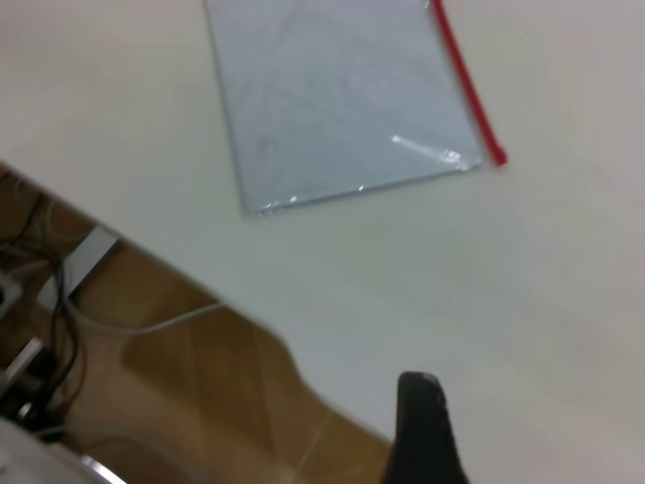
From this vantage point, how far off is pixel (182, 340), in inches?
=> 51.8 in
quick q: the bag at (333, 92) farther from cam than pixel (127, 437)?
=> no
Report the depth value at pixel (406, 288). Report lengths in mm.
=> 495 mm
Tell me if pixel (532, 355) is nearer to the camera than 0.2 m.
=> no
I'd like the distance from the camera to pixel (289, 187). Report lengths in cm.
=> 53.5 cm
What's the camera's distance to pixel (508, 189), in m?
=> 0.532 m
